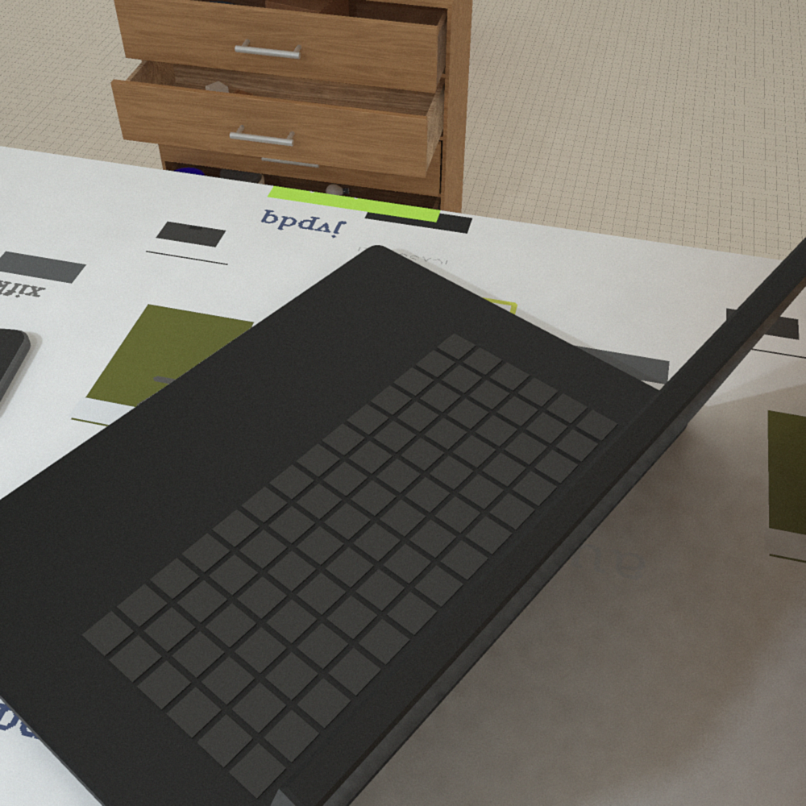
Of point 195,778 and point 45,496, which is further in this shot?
point 45,496

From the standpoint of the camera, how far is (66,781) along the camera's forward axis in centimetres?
39.9

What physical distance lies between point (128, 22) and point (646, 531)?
150.4 cm

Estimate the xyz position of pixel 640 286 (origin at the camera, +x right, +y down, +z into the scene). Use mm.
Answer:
(151, -74, 623)

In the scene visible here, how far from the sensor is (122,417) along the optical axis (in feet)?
1.72

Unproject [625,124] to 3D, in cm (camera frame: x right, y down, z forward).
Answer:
(57.1, -71.6, 252.7)

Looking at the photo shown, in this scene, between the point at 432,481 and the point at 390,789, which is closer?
the point at 390,789

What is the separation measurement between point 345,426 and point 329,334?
0.08m

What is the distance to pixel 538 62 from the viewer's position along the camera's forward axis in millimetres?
2763

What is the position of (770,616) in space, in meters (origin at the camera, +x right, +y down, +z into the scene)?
(0.170, 0.099, 0.454)

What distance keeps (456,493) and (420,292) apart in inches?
6.22

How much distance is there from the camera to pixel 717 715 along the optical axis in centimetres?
42.0

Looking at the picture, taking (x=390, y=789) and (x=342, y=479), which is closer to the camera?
(x=390, y=789)

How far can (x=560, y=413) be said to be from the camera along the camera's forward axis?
52.7 cm

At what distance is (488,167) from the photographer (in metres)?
2.38

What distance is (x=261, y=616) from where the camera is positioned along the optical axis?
438 millimetres

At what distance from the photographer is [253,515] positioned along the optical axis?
47.9 centimetres

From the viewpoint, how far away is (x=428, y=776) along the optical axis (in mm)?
401

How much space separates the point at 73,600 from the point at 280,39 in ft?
4.52

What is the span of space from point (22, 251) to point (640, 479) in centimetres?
42.2

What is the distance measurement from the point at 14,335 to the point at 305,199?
22.1 centimetres
